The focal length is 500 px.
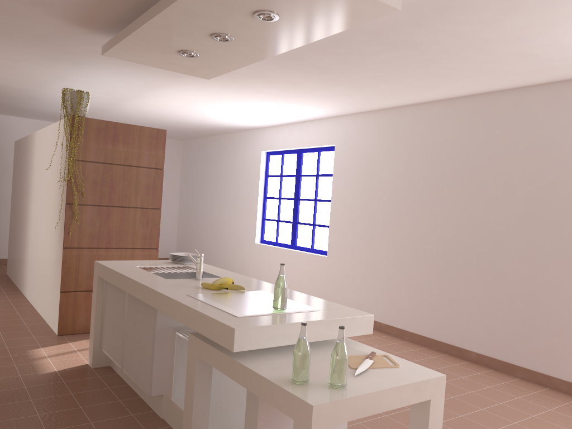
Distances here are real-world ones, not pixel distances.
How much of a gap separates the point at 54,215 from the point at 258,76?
7.90 feet

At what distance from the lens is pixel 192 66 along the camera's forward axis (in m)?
3.88

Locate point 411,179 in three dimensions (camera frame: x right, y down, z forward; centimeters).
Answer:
(134, -38, 527)

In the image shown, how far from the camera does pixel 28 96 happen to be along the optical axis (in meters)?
6.43

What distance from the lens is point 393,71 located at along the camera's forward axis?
13.5ft

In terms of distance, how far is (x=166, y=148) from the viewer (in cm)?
991

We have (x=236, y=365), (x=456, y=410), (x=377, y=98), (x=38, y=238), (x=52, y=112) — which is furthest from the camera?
(x=52, y=112)

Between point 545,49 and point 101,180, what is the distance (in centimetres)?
380

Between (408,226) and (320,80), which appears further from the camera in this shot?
(408,226)

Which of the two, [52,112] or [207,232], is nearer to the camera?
[52,112]

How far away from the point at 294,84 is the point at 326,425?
363cm

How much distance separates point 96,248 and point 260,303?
2646 millimetres

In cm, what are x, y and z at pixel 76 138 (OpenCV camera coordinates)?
(-189, -68, 446)

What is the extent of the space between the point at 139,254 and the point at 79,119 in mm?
1389

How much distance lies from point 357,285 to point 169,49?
11.5ft

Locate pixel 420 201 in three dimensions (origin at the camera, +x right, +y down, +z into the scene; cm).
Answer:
(140, -14, 516)

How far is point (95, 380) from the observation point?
3.50 metres

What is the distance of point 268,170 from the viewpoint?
7.71 meters

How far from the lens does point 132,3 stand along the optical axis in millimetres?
3050

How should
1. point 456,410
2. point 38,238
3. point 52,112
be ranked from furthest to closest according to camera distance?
point 52,112 > point 38,238 > point 456,410

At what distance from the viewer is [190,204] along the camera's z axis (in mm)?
9694

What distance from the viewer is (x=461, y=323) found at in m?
4.70
